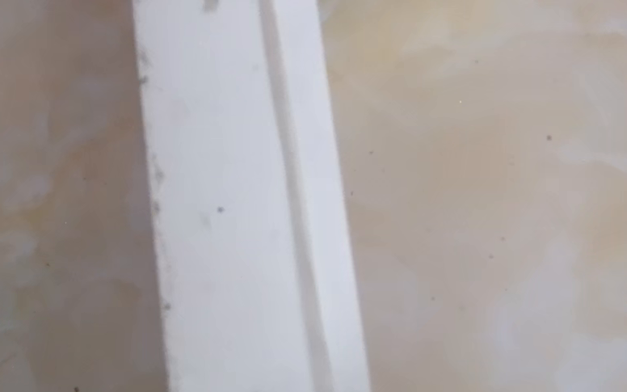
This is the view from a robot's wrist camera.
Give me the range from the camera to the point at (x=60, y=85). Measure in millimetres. About 110 mm.
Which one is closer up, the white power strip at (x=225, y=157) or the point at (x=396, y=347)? The white power strip at (x=225, y=157).
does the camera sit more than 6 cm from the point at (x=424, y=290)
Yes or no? Yes.
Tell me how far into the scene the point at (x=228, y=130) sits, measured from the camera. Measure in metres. About 0.07 m.
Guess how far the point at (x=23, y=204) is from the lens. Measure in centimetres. About 11 cm.
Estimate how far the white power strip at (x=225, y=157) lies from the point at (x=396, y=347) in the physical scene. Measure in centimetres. About 5 cm.
